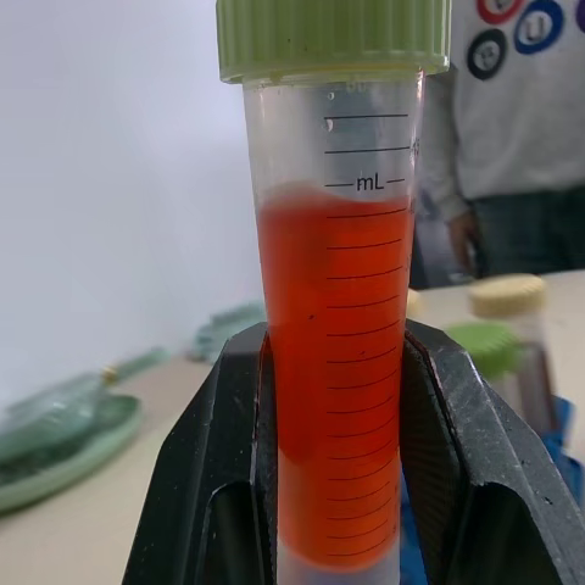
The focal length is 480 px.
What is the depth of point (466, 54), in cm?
88.0
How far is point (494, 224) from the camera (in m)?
0.922
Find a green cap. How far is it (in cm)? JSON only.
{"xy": [267, 37], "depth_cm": 6.2}
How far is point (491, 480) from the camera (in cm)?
5.6
